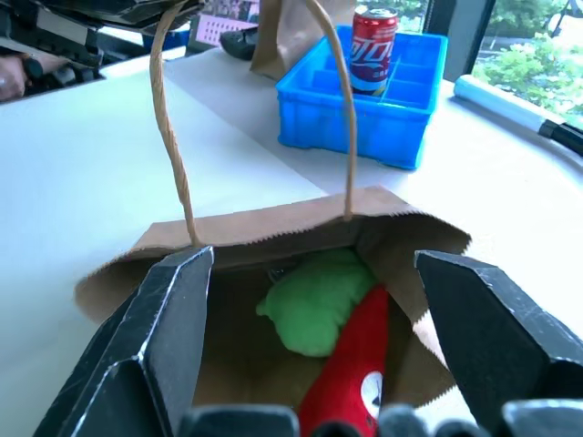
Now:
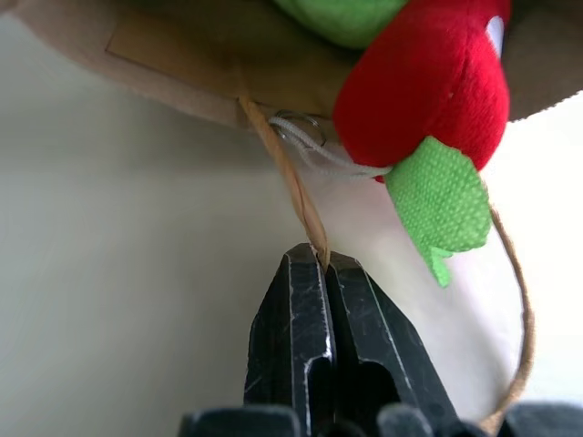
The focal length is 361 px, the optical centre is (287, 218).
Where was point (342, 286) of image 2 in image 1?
on the gripper
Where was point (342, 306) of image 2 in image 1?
on the gripper
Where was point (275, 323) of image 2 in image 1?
on the gripper
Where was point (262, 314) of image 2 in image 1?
on the gripper
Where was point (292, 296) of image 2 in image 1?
on the gripper
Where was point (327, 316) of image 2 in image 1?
on the gripper
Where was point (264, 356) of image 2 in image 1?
on the gripper
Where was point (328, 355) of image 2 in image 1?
on the gripper
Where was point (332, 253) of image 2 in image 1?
out of view
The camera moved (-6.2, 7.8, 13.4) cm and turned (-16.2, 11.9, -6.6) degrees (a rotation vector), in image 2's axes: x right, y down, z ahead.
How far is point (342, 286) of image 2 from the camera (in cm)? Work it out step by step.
In image 1: it moves with the camera, so can't triangulate
Estimated depth ≈ 7.1 cm
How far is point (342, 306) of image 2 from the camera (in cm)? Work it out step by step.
In image 1: it moves with the camera, so can't triangulate
Estimated depth ≈ 6.7 cm
